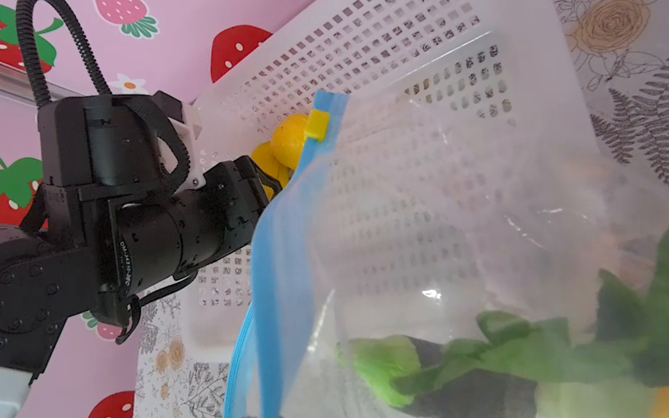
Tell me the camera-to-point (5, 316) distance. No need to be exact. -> about 19 cm
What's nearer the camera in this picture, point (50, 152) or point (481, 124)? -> point (50, 152)
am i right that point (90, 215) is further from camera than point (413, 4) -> no
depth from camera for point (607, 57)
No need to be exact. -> about 33 cm
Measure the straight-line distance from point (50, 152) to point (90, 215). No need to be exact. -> about 4 cm
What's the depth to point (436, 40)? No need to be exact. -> about 39 cm
